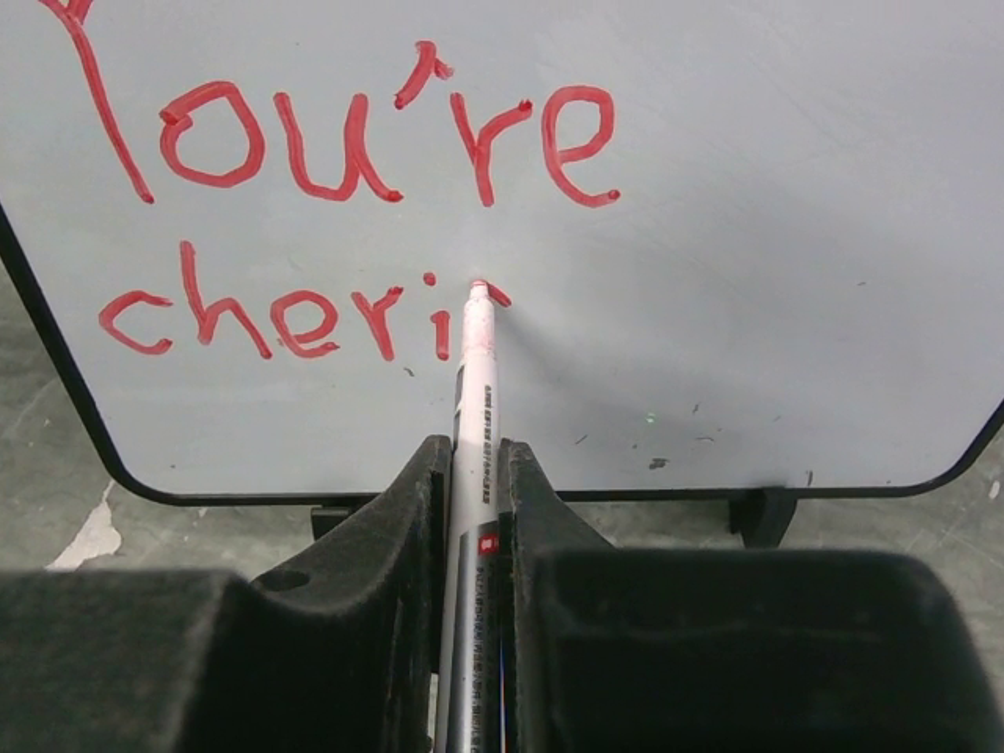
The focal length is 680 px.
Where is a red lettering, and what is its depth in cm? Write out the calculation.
Position in the image: (567, 94)
Edges: (543, 149), (604, 145)
Size in pixels = sqrt((604 - 543)^2 + (149 - 145)^2) = 61 px
Actual size: about 1.4 cm
Depth = focal length * actual size / size in pixels = 680 * 1.4 / 61 = 15.6 cm
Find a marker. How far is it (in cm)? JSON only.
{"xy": [469, 639], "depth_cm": 10.5}
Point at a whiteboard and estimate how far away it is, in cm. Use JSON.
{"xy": [793, 203], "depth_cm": 17.1}
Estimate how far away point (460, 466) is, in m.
0.13
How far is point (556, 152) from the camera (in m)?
0.16
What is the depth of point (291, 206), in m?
0.16
